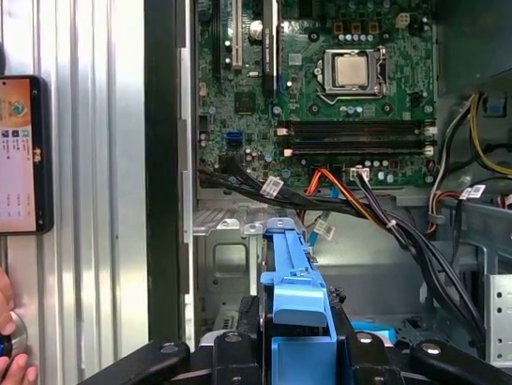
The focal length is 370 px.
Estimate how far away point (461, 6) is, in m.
0.344
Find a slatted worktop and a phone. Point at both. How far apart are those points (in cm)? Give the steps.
Slatted worktop: pixel (90, 125), depth: about 39.7 cm
Phone: pixel (9, 154), depth: about 38.2 cm
Offset in the image plane: about 8.4 cm
Depth offset = 39.7 - 38.2 = 1.5 cm
Straight-line distance = sqrt(offset in the image plane^2 + depth offset^2) = sqrt(8.4^2 + 1.5^2) = 8.5 cm
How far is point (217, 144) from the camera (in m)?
0.378
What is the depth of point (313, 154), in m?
0.373
